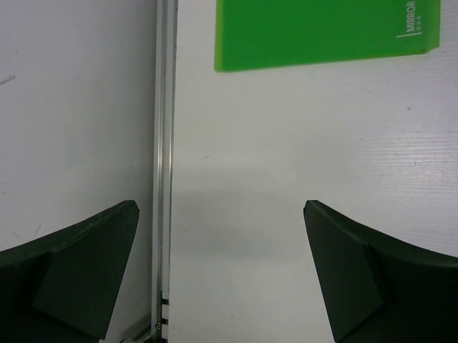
side-to-side offset of the green notebook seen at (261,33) from fingertips
Measure in cm. right 4.4 centimetres
Along the line the hand is pointing, how far ahead of the fingertips does the green notebook lie? Measure in cm. 27.1 centimetres
